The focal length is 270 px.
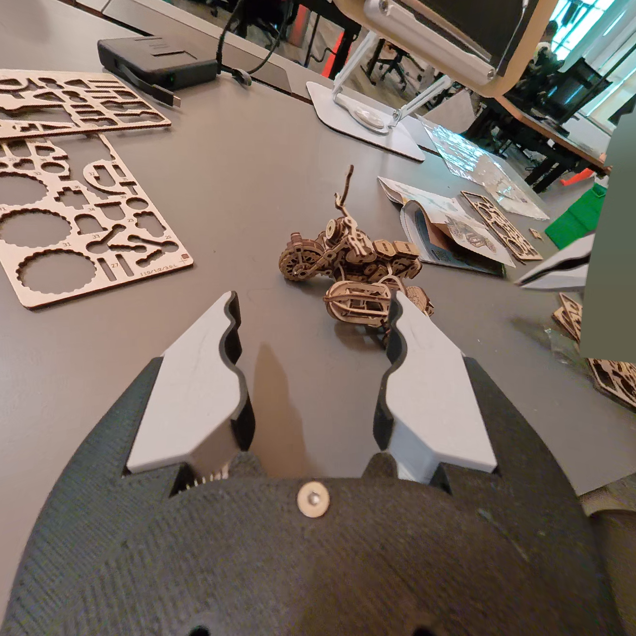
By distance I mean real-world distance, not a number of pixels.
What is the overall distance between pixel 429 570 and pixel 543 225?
76.4 centimetres

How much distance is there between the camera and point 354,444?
17.0 cm

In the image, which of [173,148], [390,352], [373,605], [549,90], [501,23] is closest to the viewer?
[373,605]

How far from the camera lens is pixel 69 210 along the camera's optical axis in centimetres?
17.6

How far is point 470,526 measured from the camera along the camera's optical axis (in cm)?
4.7

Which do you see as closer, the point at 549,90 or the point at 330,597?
the point at 330,597

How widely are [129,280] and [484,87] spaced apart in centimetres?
55.2

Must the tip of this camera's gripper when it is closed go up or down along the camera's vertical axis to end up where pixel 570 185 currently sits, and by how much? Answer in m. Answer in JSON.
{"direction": "up", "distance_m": 1.541}

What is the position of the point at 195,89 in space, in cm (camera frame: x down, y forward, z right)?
(-28.2, 32.9, -15.1)

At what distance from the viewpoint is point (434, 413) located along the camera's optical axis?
7.1 centimetres

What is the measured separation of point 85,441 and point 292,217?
0.24 meters

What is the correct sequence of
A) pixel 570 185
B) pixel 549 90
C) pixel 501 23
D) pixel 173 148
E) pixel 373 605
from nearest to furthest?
pixel 373 605, pixel 173 148, pixel 501 23, pixel 549 90, pixel 570 185

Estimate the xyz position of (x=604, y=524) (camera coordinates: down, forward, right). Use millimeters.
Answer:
(156, 201, 216)

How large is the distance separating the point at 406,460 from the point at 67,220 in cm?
23.4

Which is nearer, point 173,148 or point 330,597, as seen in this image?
point 330,597

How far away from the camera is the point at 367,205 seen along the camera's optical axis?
0.34m

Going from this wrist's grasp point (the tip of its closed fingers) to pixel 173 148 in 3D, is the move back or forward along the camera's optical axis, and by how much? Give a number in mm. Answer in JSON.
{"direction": "forward", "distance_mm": 101}

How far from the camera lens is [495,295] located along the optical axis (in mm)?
340

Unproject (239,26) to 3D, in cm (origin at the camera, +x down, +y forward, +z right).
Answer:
(-185.8, 170.2, -49.8)

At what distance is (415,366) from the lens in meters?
0.09

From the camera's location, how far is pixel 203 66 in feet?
1.07

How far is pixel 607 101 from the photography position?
4.57 metres

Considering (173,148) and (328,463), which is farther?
(173,148)

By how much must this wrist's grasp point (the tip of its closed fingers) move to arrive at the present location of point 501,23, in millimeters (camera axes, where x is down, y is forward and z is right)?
(-385, 209, 248)

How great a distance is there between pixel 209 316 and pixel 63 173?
0.616 feet

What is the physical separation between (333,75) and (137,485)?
7.481 ft

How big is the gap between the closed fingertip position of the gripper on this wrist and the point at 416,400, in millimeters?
91
